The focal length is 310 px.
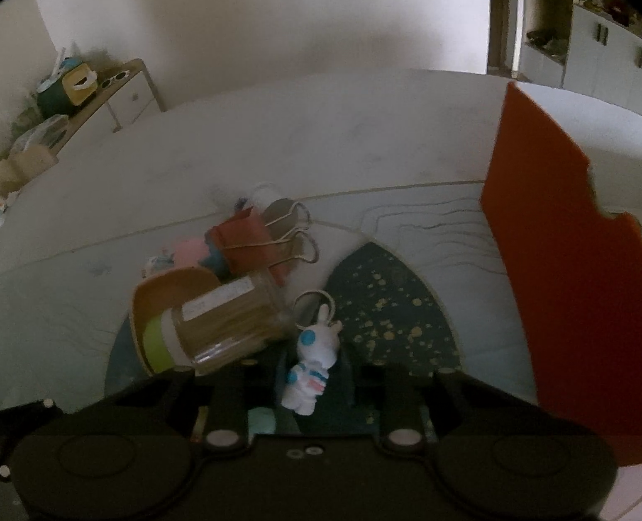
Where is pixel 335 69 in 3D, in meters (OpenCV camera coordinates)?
(0.055, -0.700, 0.968)

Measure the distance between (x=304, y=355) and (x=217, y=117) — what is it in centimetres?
38.1

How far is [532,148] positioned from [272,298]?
0.558 feet

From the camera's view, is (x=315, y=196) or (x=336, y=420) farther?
(x=315, y=196)

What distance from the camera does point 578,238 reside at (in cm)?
10.8

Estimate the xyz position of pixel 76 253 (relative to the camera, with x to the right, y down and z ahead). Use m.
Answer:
(-0.284, -0.013, 0.277)

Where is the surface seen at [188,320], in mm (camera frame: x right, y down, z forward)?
(-68, 30, 147)

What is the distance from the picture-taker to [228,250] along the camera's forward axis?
0.19m

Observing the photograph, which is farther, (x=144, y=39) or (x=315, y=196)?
(x=144, y=39)

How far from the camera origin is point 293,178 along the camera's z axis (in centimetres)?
27.8

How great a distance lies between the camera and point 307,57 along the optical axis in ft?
3.04

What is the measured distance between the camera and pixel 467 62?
0.92 meters

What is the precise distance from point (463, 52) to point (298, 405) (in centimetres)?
127.7

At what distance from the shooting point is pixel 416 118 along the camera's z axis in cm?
31.8

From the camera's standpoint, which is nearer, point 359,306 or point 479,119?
point 359,306

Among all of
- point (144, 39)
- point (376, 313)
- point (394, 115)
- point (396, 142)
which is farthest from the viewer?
point (144, 39)

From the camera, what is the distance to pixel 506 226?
186mm

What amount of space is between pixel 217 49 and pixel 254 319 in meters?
1.10

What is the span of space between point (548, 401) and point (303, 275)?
0.592ft

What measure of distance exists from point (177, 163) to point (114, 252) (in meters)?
0.13

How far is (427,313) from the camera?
180 mm

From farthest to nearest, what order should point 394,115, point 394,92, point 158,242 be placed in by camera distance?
1. point 394,92
2. point 394,115
3. point 158,242

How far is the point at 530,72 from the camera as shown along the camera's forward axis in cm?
185.0
